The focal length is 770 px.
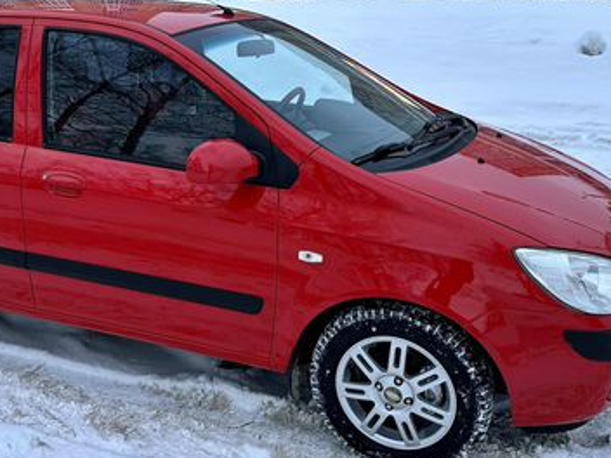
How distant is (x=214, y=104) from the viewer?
125 inches

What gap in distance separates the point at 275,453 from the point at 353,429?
0.33 m

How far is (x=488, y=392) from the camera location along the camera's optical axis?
2.95 meters

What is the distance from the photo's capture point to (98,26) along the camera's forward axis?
133 inches

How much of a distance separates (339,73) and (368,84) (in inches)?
7.1

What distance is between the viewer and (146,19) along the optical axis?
343 centimetres

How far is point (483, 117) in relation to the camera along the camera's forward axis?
9.39m

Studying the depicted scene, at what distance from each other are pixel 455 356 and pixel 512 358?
0.20 meters

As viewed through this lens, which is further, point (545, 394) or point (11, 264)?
point (11, 264)

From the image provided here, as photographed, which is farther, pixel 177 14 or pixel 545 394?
pixel 177 14

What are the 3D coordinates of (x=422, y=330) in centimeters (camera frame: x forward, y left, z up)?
(291, -43, -37)

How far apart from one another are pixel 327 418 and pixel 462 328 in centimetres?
70

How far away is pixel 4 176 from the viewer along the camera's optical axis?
11.3 ft

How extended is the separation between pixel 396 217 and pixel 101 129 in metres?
1.36

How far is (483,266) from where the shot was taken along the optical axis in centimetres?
281

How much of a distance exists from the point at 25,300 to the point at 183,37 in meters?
1.48

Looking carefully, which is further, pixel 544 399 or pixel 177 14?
pixel 177 14

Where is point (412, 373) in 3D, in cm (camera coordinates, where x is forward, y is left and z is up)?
(301, -40, -55)

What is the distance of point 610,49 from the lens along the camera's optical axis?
1146 centimetres

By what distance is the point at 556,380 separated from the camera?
2897mm

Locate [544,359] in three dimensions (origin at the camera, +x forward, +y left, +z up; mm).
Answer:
(2871, -850, -467)
